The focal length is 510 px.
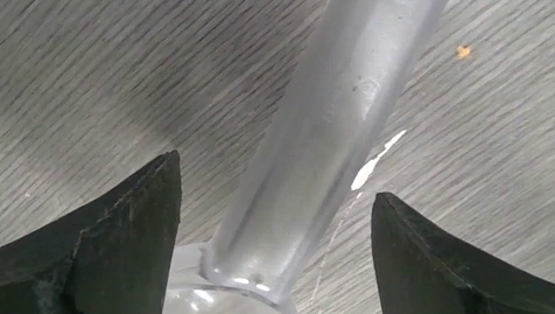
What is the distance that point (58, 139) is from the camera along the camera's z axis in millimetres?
157

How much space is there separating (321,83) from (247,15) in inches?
1.12

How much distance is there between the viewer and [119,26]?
0.141 metres

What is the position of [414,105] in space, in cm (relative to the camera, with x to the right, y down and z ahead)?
(4.4, -1.6, 16.0)

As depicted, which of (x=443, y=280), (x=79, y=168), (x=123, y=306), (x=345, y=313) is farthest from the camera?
(x=345, y=313)

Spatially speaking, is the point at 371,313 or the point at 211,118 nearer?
the point at 211,118

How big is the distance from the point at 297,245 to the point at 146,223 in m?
0.047

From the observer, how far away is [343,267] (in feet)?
0.630

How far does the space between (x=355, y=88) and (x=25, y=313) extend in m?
0.098

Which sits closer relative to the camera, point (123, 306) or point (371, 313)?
point (123, 306)

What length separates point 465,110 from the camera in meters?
0.162

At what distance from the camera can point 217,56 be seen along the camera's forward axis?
0.148m

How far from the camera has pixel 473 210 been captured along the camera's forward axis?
0.600 feet

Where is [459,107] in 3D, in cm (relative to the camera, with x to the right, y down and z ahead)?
(5.9, -1.6, 16.2)

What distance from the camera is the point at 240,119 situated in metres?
0.158

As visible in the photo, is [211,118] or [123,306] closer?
[123,306]

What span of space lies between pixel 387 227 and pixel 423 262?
2.9 centimetres

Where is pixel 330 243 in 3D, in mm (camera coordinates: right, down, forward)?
(19, 32, 186)

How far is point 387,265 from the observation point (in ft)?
0.419

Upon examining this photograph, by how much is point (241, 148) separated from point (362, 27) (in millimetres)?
55

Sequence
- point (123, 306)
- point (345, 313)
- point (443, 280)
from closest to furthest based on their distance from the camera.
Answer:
point (443, 280) < point (123, 306) < point (345, 313)

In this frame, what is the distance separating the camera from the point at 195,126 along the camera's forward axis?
0.519 feet

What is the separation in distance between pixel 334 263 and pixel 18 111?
119mm
